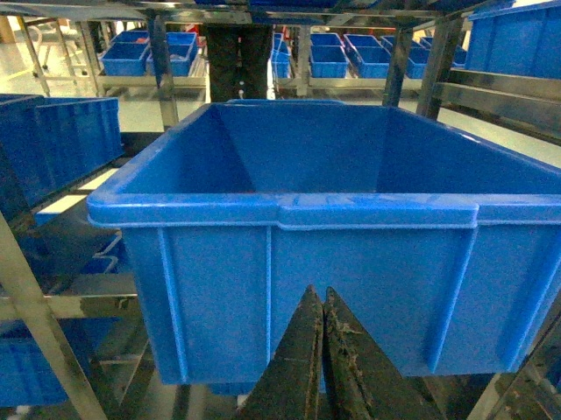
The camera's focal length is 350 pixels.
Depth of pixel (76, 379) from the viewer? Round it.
19 in, roughly.
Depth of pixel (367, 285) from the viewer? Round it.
10 in, roughly.
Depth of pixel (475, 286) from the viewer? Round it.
10 in, roughly.
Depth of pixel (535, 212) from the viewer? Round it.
9 in, roughly.
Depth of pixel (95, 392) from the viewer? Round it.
21 in, roughly.
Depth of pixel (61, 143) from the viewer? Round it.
28 in, roughly.
